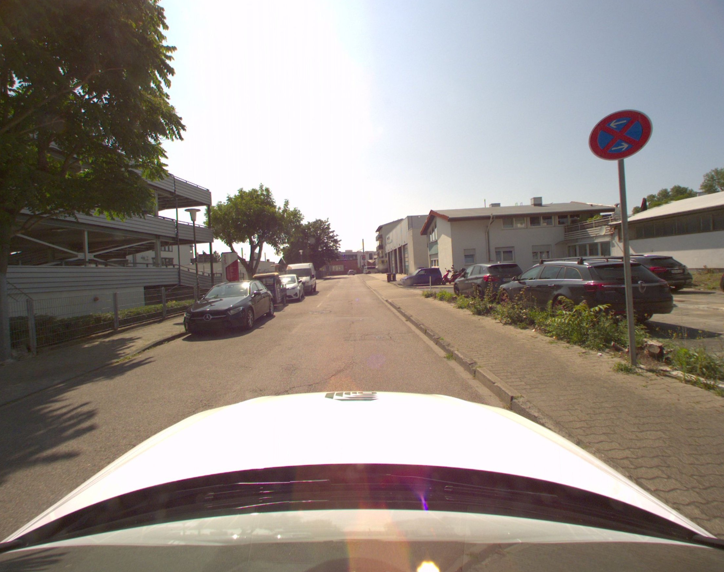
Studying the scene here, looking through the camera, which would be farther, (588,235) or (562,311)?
(588,235)

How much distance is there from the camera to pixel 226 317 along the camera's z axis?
333 inches

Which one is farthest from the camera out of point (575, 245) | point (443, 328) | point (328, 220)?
point (328, 220)

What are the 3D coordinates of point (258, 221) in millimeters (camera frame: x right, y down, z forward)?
(-9379, -5767, 28018)

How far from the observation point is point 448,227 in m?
28.0

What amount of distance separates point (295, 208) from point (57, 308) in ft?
64.8

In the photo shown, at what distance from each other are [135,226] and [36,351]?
1309 centimetres

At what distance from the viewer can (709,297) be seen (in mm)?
10920

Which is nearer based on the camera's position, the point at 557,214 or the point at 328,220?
the point at 557,214

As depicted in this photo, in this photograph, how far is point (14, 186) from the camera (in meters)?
7.55

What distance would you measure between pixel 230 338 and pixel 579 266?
8441mm

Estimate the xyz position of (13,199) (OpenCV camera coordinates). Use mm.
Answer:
(-8726, -2127, 7411)

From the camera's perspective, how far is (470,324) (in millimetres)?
7807

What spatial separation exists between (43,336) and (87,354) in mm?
1975

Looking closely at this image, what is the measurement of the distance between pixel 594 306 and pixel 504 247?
2378cm

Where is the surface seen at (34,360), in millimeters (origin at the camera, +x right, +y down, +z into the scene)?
(-6588, 1480, 6134)

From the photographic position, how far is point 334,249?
2783 inches

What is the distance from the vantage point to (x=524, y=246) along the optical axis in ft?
90.4

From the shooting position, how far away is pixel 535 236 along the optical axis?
2757 centimetres

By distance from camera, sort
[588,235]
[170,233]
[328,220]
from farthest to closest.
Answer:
[328,220], [588,235], [170,233]

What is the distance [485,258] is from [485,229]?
2.40 metres

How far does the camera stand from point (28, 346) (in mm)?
6647

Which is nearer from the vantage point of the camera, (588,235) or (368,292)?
(368,292)
